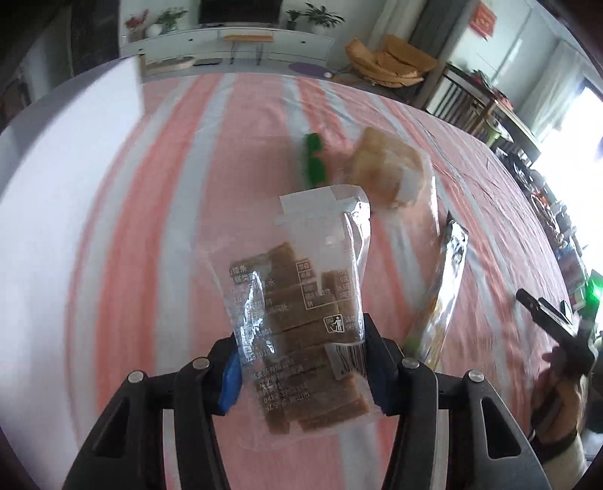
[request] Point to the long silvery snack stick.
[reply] (441,294)
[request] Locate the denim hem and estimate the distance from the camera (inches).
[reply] There isn't a denim hem in this view.
